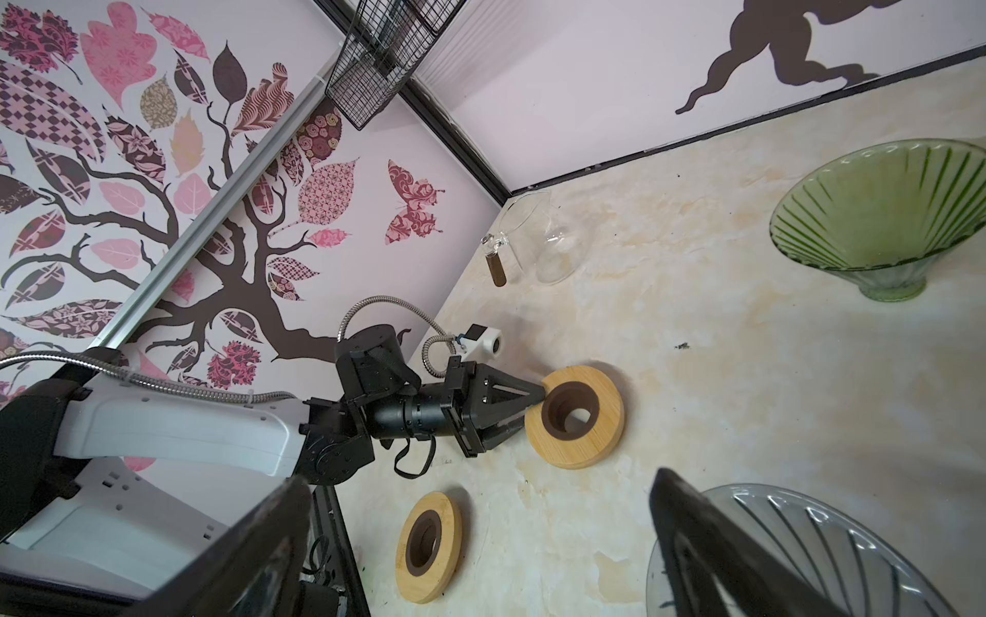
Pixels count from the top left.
The lateral offset of the dark inner collar at pixel x=582, y=422 from the gripper fingertips is eleven centimetres to the right.
The axial distance from the jaws to the dark inner collar at pixel x=582, y=422 is twenty centimetres.
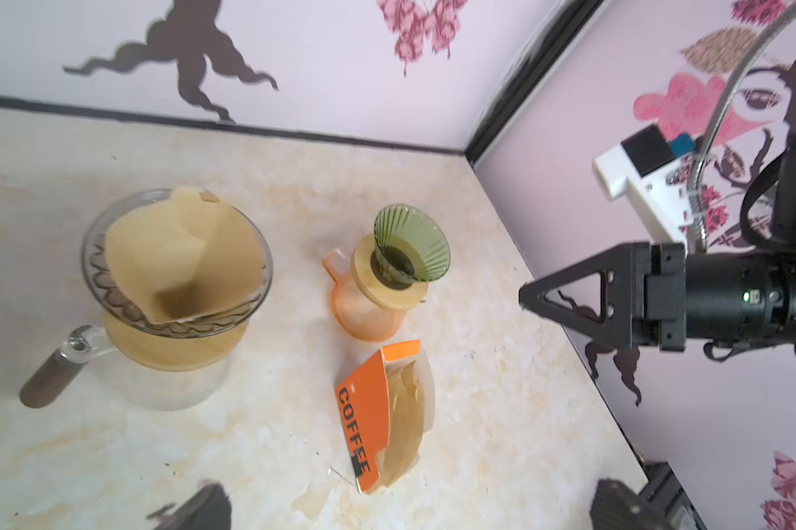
The lateral offset of the brown paper coffee filter at pixel x=178, y=257 from the gripper fingertips is seventeen centimetres to the left.
The axial distance from the jaws to the brown paper coffee filter at pixel x=178, y=257 is twenty centimetres.
